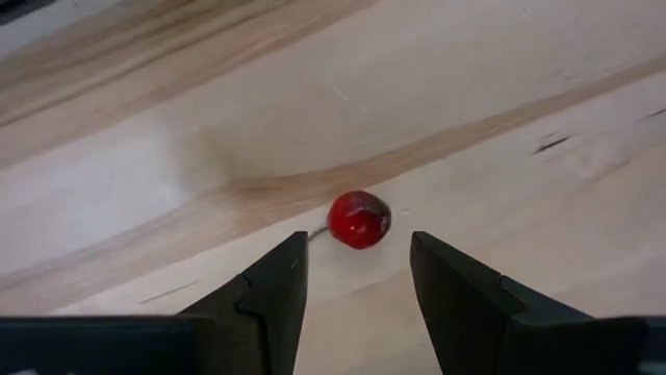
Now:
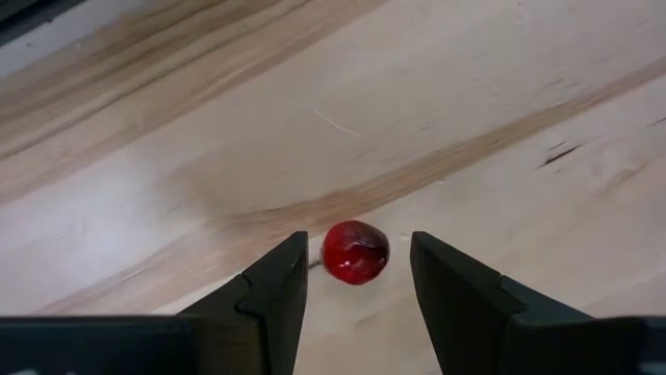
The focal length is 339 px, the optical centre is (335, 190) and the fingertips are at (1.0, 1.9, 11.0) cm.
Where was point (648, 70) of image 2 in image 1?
[640, 68]
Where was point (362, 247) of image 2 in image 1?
[367, 212]
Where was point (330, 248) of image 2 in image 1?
[337, 213]
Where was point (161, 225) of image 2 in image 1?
[178, 185]
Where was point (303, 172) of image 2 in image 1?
[316, 143]
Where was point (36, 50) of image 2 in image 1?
[82, 10]
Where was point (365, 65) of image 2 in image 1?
[380, 46]
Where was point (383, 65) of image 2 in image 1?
[396, 47]
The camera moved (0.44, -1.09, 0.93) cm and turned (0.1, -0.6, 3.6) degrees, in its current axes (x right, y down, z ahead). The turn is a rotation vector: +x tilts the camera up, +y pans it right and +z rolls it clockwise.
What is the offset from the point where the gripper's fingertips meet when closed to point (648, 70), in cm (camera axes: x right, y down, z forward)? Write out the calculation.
In image 1: (640, 68)
Lens distortion: small
Corrected for the turn = (640, 68) rotated by (-0.1, 0.6, -3.6) degrees = (638, 48)
Shift in y = 48 − 70 = -22 px
Pixels from centre = 48 − 190 = -142 px
Depth = (focal length × move down − pixels from centre × move ahead) ÷ shift = (339 × (-1.09) − (-142) × 0.93) ÷ (-22) = (-369.51 − (-132.06)) ÷ (-22) = -237.45 ÷ (-22) = 10.8 cm
Right of the camera = (x − centre x) × depth ÷ focal length = (648 − 335) × 10.8 ÷ 339 = 10.0 cm
Down from the camera = (y − centre y) × depth ÷ focal length = (70 − 190) × 10.8 ÷ 339 = -3.8 cm
Offset = (right, down, depth) − fingertips = (10.0, -3.8, 10.8) − (1.0, 1.9, 11.0) = (9.0, -5.7, -0.2) cm
If I closed now, would that point be between the fingertips? no
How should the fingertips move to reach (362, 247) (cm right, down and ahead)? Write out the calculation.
In image 1: (367, 212)
Lens distortion: small
Corrected for the turn = (367, 212) rotated by (-0.1, 0.6, -3.6) degrees = (372, 210)
Shift in y = 210 − 247 = -37 px
Pixels from centre = 210 − 190 = 20 px
Depth = (focal length × move down − pixels from centre × move ahead) ÷ shift = (339 × (-1.09) − 20 × 0.93) ÷ (-37) = (-369.51 − 18.6) ÷ (-37) = -388.11 ÷ (-37) = 10.5 cm
Right of the camera = (x − centre x) × depth ÷ focal length = (362 − 335) × 10.5 ÷ 339 = 0.8 cm
Down from the camera = (y − centre y) × depth ÷ focal length = (247 − 190) × 10.5 ÷ 339 = 1.8 cm
Offset = (right, down, depth) − fingertips = (0.8, 1.8, 10.5) − (1.0, 1.9, 11.0) = (-0.2, -0.1, -0.5) cm
If I closed now, would that point be between the fingertips? yes
